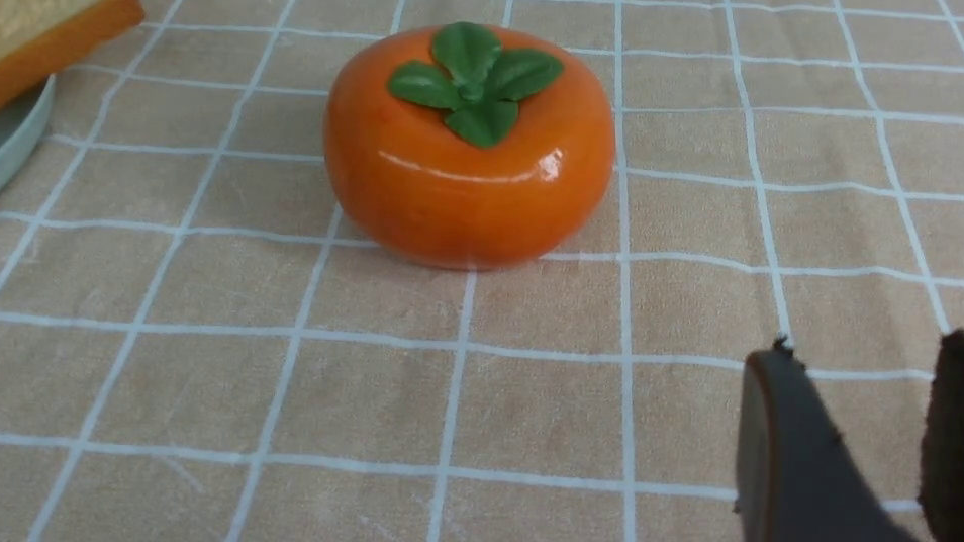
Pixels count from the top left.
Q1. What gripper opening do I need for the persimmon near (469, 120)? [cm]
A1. I'd say 8.7cm.

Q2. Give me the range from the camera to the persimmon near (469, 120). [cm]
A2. 26.2cm.

